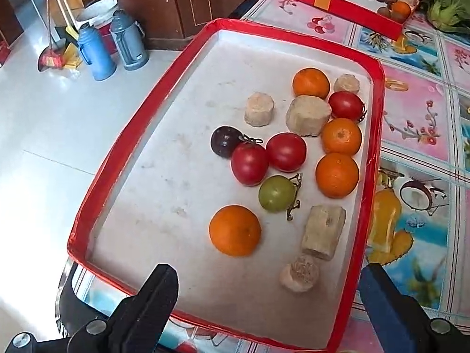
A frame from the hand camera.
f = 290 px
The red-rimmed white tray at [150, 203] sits 22.0 cm from the camera.
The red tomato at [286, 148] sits 22.2 cm from the camera.
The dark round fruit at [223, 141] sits 22.5 cm from the camera.
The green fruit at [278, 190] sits 20.9 cm from the camera.
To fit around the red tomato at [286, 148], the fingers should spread 3.0 cm.
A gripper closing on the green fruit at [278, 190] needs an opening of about 2.7 cm.
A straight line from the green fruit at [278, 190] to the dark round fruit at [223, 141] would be 5.9 cm long.
